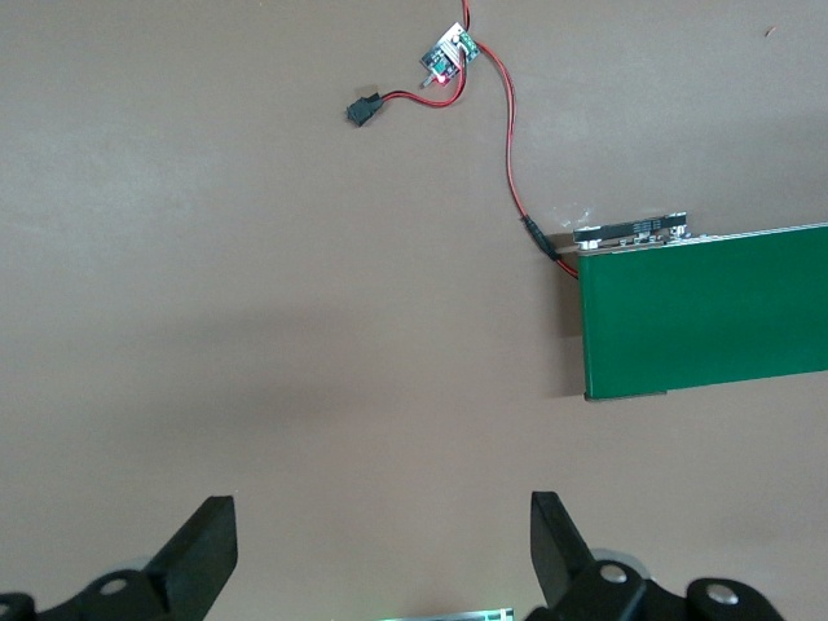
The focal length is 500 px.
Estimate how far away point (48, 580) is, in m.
0.64
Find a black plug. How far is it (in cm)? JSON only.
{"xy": [360, 110], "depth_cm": 50.9}
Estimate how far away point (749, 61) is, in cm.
50.9
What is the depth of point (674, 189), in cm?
53.7
